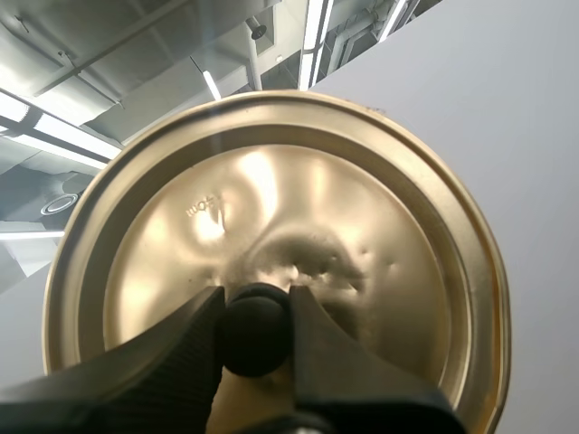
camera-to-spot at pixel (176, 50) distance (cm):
166
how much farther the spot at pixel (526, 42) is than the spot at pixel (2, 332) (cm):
7
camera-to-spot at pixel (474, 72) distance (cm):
48
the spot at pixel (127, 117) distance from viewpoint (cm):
196
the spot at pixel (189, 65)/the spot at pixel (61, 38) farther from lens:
spot at pixel (189, 65)
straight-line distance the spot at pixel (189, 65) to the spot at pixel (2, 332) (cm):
165
